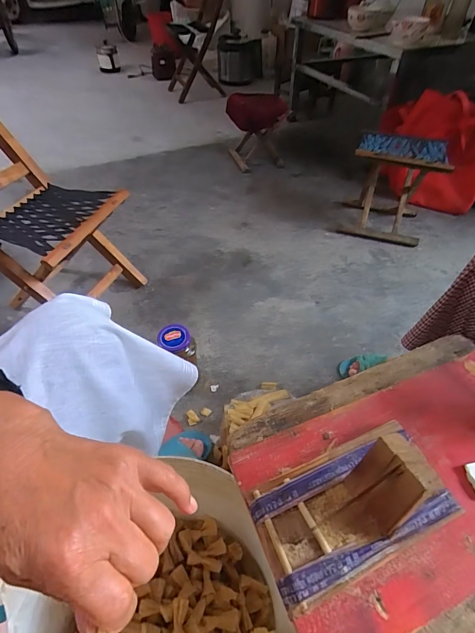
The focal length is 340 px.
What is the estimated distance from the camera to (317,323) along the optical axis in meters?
1.027

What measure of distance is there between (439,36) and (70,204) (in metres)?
1.850

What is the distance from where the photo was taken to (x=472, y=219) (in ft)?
4.731

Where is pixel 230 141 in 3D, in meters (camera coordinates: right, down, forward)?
(-0.039, -0.981, 1.922)

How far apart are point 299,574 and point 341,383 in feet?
0.649

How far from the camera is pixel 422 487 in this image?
227 mm

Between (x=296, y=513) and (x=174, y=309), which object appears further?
(x=174, y=309)

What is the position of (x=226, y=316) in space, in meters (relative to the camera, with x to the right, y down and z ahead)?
(-0.034, -0.001, 1.048)

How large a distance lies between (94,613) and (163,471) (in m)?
0.077

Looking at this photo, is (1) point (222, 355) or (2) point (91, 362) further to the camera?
(1) point (222, 355)

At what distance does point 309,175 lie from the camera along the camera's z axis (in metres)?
1.673

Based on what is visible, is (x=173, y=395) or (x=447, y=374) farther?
(x=173, y=395)

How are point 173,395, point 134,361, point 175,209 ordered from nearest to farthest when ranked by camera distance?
point 134,361, point 173,395, point 175,209

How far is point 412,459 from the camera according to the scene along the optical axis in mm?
239

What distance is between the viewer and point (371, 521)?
27.5 cm

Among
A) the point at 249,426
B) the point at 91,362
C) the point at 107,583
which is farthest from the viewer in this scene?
the point at 91,362

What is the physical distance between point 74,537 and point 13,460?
0.061 metres

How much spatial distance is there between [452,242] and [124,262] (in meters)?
1.196

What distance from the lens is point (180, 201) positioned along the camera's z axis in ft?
4.896

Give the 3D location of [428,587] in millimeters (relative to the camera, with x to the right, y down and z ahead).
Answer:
(146, 207, 262)

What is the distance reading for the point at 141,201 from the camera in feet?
4.791

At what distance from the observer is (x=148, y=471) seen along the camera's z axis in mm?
228

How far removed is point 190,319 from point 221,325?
9.5 centimetres
